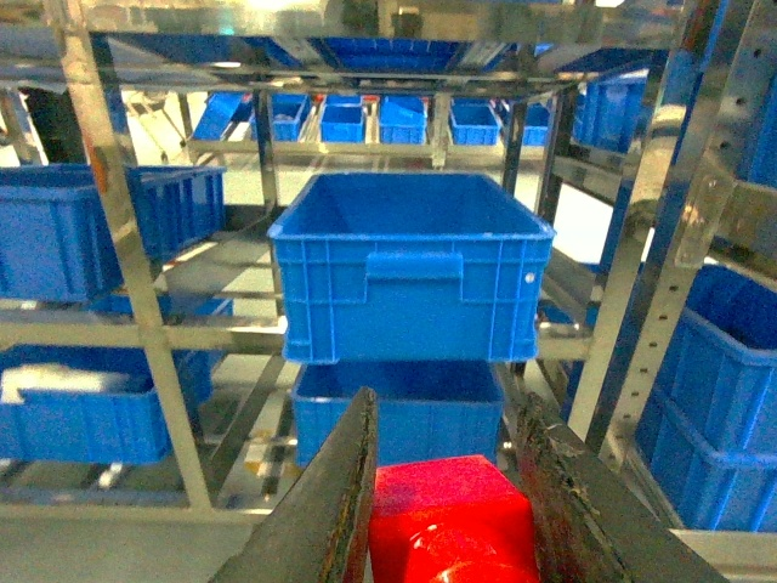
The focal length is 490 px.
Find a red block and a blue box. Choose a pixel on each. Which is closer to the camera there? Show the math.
Red block: pixel (449, 522), depth: about 8.3 cm
Blue box: pixel (435, 278), depth: about 53.5 cm
Comparison: 8.3 < 53.5
Answer: red block
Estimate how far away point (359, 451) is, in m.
0.076
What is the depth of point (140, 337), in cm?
70.4
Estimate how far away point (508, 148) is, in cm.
125.9
